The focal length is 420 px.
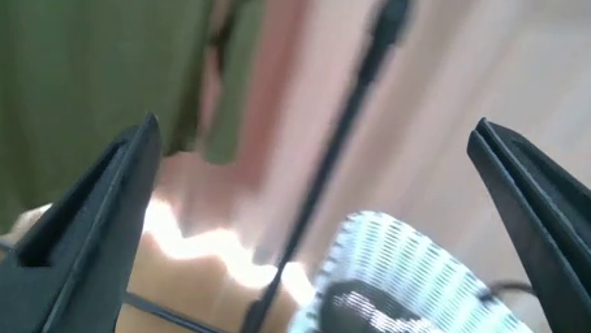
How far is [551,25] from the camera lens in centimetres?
58.2

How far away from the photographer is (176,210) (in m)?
0.949

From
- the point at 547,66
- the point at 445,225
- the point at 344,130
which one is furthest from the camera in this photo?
the point at 445,225

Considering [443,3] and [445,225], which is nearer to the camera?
[443,3]

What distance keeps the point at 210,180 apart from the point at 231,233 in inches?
6.98

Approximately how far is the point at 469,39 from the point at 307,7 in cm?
24.1

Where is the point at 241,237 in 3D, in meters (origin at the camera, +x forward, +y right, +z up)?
(0.993, -0.128, -0.166)

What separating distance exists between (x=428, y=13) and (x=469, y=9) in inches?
2.14

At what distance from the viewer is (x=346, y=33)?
629mm

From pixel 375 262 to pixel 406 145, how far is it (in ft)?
0.710

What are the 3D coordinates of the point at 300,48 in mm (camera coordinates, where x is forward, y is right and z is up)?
(657, 7, 186)

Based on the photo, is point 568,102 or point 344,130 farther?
point 568,102

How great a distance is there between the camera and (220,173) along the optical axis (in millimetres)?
873

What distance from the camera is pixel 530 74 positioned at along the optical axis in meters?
0.634

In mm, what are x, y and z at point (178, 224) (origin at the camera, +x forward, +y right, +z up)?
(982, -273, -135)

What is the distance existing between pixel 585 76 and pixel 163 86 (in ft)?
2.011

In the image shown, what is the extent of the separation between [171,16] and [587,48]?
57.7cm

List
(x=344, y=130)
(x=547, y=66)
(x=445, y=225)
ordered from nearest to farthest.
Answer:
(x=344, y=130) < (x=547, y=66) < (x=445, y=225)

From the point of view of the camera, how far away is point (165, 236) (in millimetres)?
967

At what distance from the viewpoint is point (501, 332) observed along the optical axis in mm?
604

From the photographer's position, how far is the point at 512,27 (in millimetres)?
591

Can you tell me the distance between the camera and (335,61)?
26.17 inches

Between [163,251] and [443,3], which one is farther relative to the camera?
[163,251]
